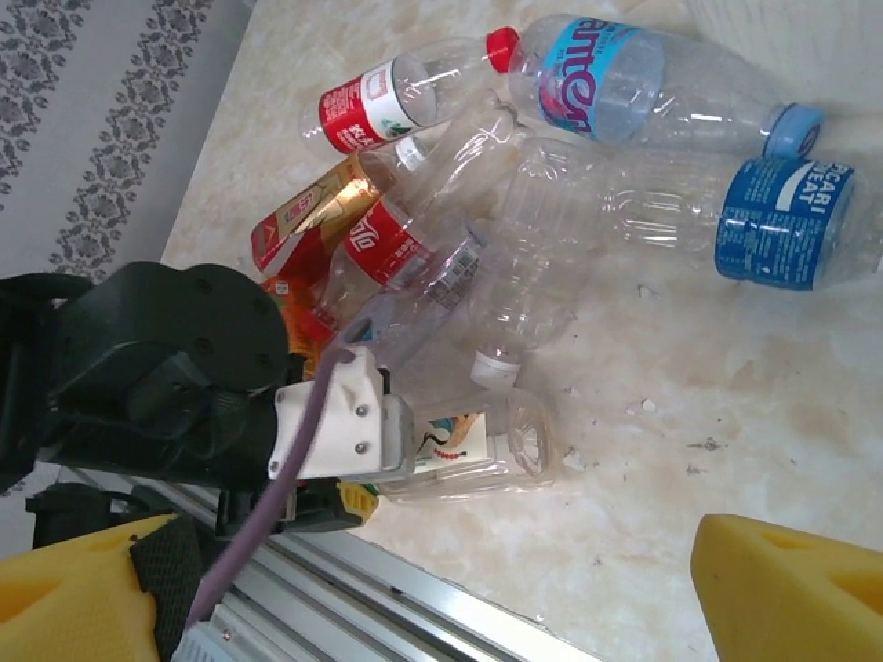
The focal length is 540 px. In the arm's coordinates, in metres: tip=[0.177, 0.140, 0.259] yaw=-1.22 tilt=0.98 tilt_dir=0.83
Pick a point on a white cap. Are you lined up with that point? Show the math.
White cap: at (491, 373)
Where the gripper would land if lowered straight down: (709, 545)
Offset right in the image ≈ -0.109 m
Offset up in the image ≈ 0.108 m
Image right, in the arm's axes = (cos(yaw), sin(yaw)) = (cos(-1.22), sin(-1.22)) = (0.344, -0.939)
Image up, in the arm's axes = (-sin(yaw), cos(yaw)) = (0.939, 0.344)
Move = offset right × image right + offset up × image up = -0.109 × (0.344, -0.939) + 0.108 × (0.939, 0.344) = (0.064, 0.140) m
Target = tip + move = (0.177, 0.140) + (0.064, 0.140) = (0.241, 0.280) m
Length of the move = √(0.064² + 0.140²) = 0.154 m
Lined up (within 0.02 m)? 0.154 ≥ 0.02, so no
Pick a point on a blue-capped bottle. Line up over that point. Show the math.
Blue-capped bottle: at (617, 83)
Where the gripper would land if lowered straight down: (709, 545)
Offset right in the image ≈ 0.006 m, after correcting for the viewing angle (in raw pixels, the point is left of the landing spot)
Offset up in the image ≈ 0.258 m
Image right, in the arm's axes = (cos(yaw), sin(yaw)) = (cos(-1.22), sin(-1.22)) = (0.344, -0.939)
Image up, in the arm's axes = (-sin(yaw), cos(yaw)) = (0.939, 0.344)
Move = offset right × image right + offset up × image up = 0.006 × (0.344, -0.939) + 0.258 × (0.939, 0.344) = (0.244, 0.083) m
Target = tip + move = (0.177, 0.140) + (0.244, 0.083) = (0.421, 0.223) m
Length of the move = √(0.244² + 0.083²) = 0.258 m
Lined up before the move (within 0.02 m)? 0.258 ≥ 0.02, so no
